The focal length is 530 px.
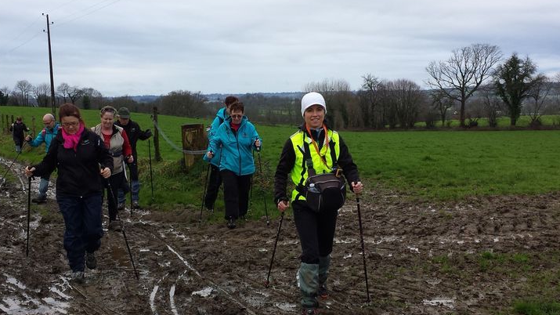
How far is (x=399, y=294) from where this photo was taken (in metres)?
6.28

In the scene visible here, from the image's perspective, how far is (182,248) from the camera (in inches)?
329

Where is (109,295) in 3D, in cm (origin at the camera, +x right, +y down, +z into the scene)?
(-205, 166, 619)

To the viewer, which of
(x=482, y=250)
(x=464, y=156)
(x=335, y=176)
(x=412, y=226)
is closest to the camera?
(x=335, y=176)

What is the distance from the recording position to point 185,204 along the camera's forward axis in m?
11.5

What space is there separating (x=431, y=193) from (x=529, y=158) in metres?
11.4

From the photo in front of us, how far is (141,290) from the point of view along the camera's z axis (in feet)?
20.9

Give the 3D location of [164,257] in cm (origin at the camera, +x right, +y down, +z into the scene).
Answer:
(-175, 150, 782)

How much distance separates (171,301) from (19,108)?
7930cm

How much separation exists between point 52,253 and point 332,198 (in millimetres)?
4914

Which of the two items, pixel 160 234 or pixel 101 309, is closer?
pixel 101 309

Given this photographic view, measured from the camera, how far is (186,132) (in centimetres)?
1343

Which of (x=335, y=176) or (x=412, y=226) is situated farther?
(x=412, y=226)

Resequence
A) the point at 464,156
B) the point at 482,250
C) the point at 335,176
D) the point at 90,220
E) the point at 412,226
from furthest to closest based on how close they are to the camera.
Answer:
the point at 464,156
the point at 412,226
the point at 482,250
the point at 90,220
the point at 335,176

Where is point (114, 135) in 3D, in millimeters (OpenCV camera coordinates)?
(-3100, -419, 9766)

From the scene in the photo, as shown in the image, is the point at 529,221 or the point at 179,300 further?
the point at 529,221

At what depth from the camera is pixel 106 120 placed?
960 cm

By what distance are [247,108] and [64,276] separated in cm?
5772

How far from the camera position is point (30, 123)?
156 ft

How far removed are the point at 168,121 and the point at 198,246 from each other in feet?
160

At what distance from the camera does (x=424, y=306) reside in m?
5.91

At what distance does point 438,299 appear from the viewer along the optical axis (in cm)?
613

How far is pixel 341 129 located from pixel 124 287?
6336cm
